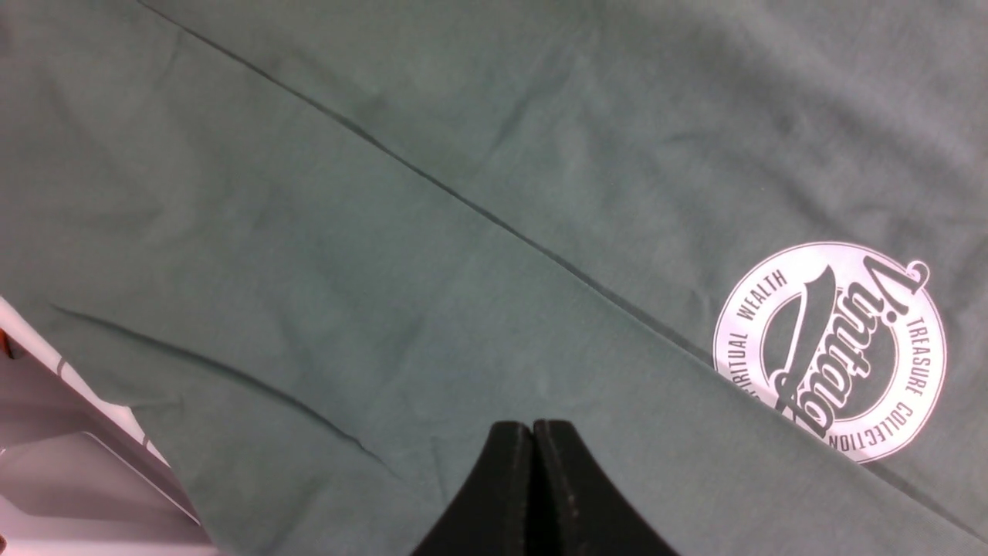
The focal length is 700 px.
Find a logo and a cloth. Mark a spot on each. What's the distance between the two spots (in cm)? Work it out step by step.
Logo: pixel (828, 337), depth ≈ 25.7 cm
Cloth: pixel (392, 222), depth ≈ 26.9 cm
Gap in the image plane ≈ 16.7 cm
Depth gap = 26.9 - 25.7 = 1.2 cm
Distance = √(gap in the image plane² + depth gap²) = √(16.7² + 1.2²) = 16.7 cm
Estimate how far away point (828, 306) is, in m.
0.257
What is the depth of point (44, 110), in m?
0.293
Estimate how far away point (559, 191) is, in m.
0.264
